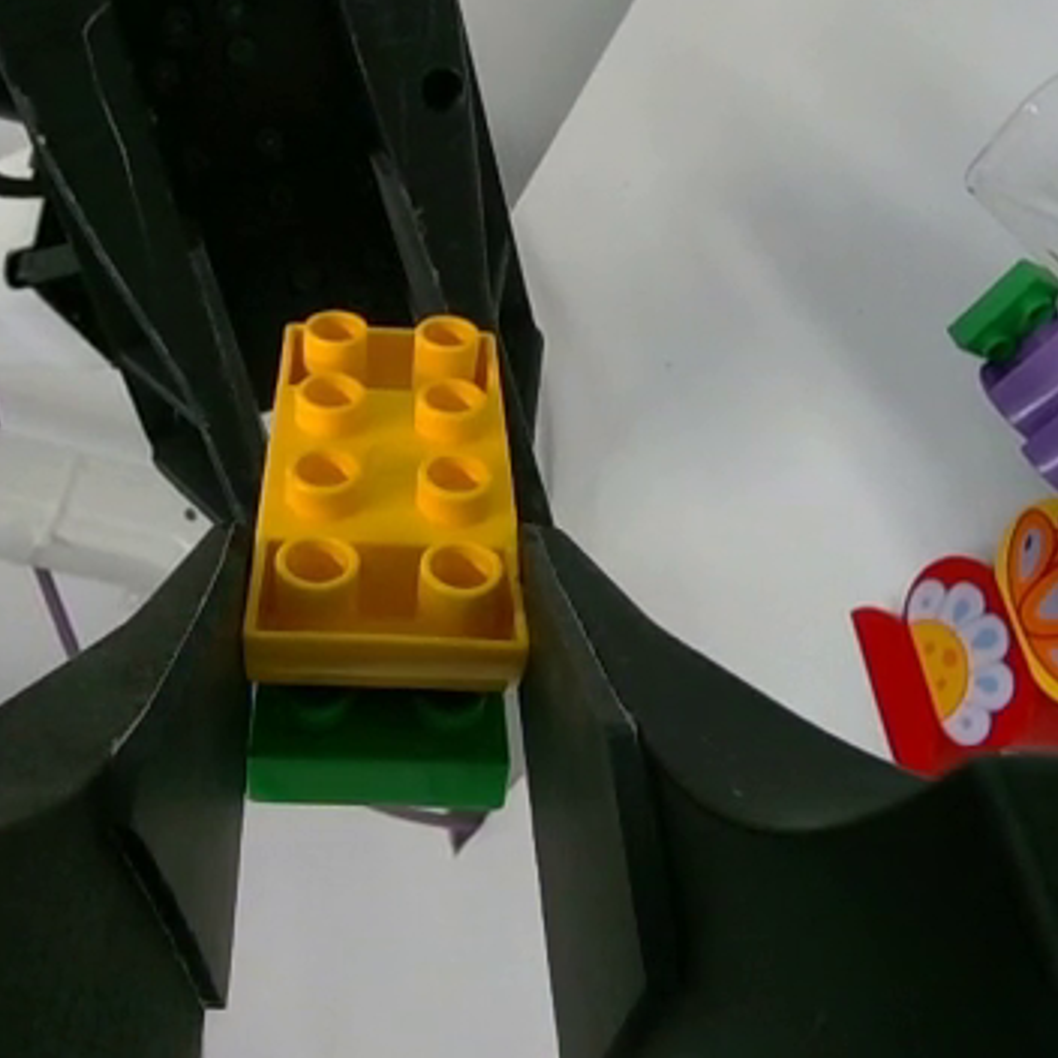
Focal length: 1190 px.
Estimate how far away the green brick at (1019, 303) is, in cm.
34.0
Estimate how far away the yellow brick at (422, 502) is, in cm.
14.3
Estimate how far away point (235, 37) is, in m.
0.219
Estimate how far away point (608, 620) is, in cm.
10.6
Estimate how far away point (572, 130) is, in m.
0.758
